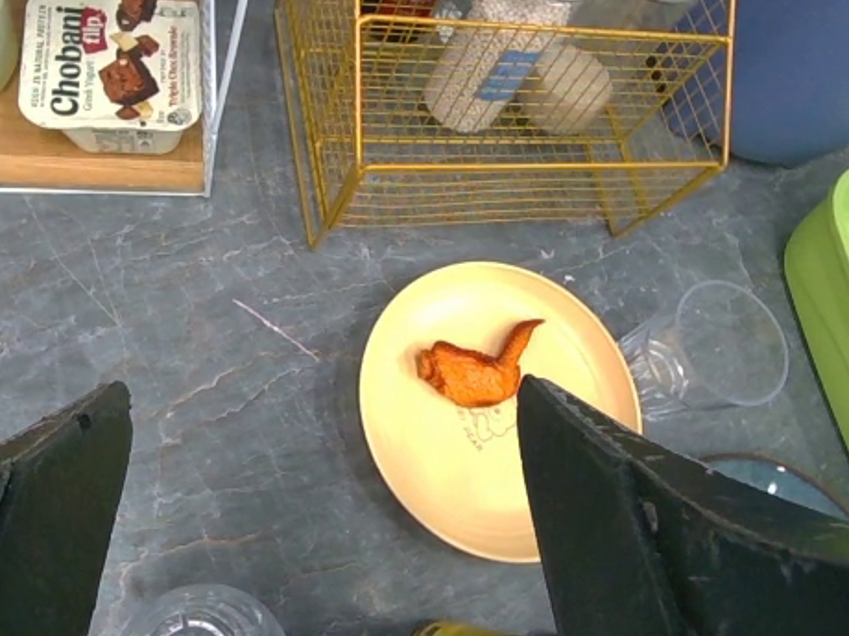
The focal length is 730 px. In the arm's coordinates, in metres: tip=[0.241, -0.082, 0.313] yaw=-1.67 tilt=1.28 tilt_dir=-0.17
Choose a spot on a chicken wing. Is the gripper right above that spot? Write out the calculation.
Chicken wing: at (471, 378)
Going straight down, the gripper lands at: (205, 540)
Gap right in the picture ~ 0.164 m
Gap up in the picture ~ 0.102 m
Picture right, in the arm's axes = (cos(yaw), sin(yaw)) = (cos(-1.67), sin(-1.67)) = (-0.099, -0.995)
Picture up, in the arm's axes = (-sin(yaw), cos(yaw)) = (0.995, -0.099)
Move = gap right * picture right + gap up * picture up = 0.164 * (-0.099, -0.995) + 0.102 * (0.995, -0.099) = (0.085, -0.173) m
Goal = tip + move = (0.241, -0.082) + (0.085, -0.173) = (0.326, -0.255) m
Length of the move = sqrt(0.085**2 + (-0.173)**2) = 0.193 m
Lined up (within 0.02 m)? 0.193 >= 0.02, so no
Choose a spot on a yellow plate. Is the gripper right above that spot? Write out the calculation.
Yellow plate: at (451, 461)
Going straight down, the gripper lands at: (205, 540)
Gap right in the picture ~ 0.155 m
Gap up in the picture ~ 0.052 m
Picture right, in the arm's axes = (cos(yaw), sin(yaw)) = (cos(-1.67), sin(-1.67)) = (-0.099, -0.995)
Picture up, in the arm's axes = (-sin(yaw), cos(yaw)) = (0.995, -0.099)
Move = gap right * picture right + gap up * picture up = 0.155 * (-0.099, -0.995) + 0.052 * (0.995, -0.099) = (0.036, -0.159) m
Goal = tip + move = (0.241, -0.082) + (0.036, -0.159) = (0.277, -0.241) m
Length of the move = sqrt(0.036**2 + (-0.159)**2) = 0.163 m
Lined up (within 0.02 m)? 0.163 >= 0.02, so no
